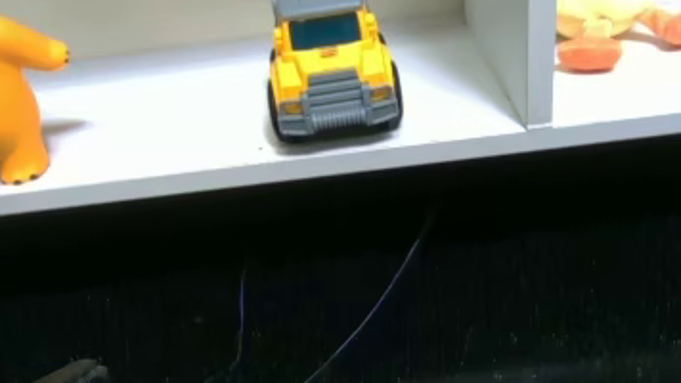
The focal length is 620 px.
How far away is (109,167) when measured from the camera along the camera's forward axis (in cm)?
31.5

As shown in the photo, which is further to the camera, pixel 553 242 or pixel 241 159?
pixel 553 242

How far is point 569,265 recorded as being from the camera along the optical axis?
356mm

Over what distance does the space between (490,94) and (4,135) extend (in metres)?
0.240

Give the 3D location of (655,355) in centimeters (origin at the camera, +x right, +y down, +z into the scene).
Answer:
(15.3, 7.9, 28.9)

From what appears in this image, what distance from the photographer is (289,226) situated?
432mm

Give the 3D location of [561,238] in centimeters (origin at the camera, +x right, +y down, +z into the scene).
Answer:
(13.7, 2.9, 37.7)

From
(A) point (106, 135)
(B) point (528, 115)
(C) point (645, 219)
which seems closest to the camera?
(B) point (528, 115)

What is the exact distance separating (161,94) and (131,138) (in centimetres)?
5.8

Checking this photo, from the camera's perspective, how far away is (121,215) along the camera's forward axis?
0.472 meters

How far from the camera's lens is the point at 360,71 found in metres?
0.282

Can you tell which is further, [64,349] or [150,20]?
[150,20]

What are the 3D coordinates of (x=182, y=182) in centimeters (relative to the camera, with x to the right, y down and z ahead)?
(-7.6, -0.4, 30.4)

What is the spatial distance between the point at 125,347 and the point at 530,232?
0.825ft

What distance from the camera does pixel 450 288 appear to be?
1.156 ft

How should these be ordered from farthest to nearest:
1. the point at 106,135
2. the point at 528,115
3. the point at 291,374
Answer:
the point at 106,135
the point at 291,374
the point at 528,115

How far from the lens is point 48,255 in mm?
441

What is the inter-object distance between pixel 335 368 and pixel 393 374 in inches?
1.18

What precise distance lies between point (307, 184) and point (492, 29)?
19.3 cm

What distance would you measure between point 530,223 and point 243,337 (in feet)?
0.636

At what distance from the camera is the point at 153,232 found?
447mm

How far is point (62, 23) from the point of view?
1.524ft
